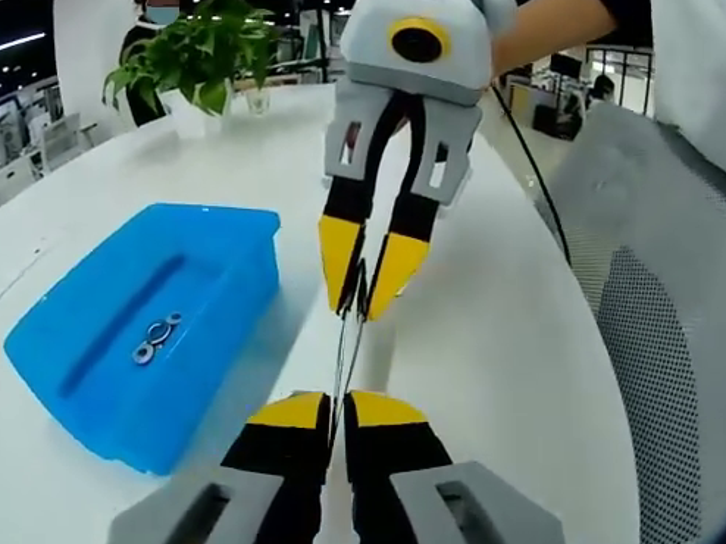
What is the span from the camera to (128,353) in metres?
0.15

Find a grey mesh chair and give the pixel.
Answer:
(695, 327)

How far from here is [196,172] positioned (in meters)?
0.40

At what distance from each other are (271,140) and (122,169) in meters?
0.31

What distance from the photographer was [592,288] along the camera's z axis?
23.0cm

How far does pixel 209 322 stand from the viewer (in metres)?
0.13

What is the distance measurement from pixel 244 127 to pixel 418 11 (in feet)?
2.13

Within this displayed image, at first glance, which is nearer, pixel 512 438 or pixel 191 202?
pixel 512 438

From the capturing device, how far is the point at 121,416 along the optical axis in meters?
0.07

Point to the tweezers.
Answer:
(343, 353)

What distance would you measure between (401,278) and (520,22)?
0.669 ft

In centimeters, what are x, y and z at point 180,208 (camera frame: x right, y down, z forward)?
(-13.6, -4.7, 19.9)

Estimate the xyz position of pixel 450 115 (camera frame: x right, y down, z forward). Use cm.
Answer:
(4.9, -8.4, 14.9)

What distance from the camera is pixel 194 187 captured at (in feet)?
1.15

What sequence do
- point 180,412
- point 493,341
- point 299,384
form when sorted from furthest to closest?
point 493,341 > point 299,384 > point 180,412

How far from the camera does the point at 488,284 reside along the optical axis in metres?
0.22

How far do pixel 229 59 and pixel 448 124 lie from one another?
0.54 m

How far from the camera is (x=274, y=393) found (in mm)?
147

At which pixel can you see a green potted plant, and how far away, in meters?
(196, 53), 0.406 meters

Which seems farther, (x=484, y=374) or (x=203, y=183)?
(x=203, y=183)
